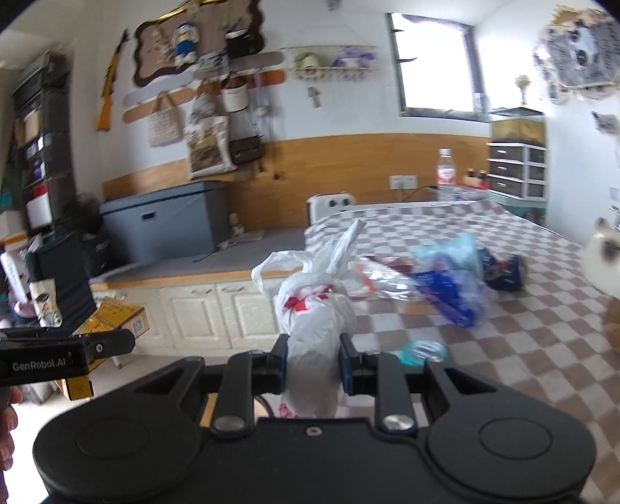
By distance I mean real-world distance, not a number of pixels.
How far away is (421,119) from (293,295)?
180.9cm

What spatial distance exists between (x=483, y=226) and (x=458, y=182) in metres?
1.121

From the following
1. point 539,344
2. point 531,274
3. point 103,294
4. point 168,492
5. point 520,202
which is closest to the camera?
point 168,492

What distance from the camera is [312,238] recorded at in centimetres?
79.1

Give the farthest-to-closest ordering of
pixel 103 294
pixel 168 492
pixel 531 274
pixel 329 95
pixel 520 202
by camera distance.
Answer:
pixel 329 95, pixel 103 294, pixel 520 202, pixel 531 274, pixel 168 492

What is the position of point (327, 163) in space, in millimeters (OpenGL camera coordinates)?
(61, 632, -1645)

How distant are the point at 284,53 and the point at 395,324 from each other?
1.753 m

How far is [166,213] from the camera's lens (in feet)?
4.487

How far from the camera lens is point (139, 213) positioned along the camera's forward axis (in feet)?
4.472

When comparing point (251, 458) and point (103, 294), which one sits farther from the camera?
point (103, 294)

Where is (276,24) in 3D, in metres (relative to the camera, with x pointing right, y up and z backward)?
(-0.256, 1.530, -1.309)

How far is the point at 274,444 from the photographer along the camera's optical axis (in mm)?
51

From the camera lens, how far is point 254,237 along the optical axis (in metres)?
1.642

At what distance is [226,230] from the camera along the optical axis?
164.3 cm

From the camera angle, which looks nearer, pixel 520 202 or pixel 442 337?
pixel 442 337

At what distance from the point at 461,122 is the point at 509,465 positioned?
202.2cm

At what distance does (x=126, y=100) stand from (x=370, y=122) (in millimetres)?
1699

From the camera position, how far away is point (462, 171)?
1636mm

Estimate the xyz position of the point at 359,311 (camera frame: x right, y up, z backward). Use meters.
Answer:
(0.057, -0.056, -0.380)

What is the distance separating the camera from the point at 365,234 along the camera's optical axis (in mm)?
723

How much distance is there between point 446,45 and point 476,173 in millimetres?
966

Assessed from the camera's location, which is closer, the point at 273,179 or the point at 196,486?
the point at 196,486

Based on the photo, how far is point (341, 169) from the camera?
1.658 m
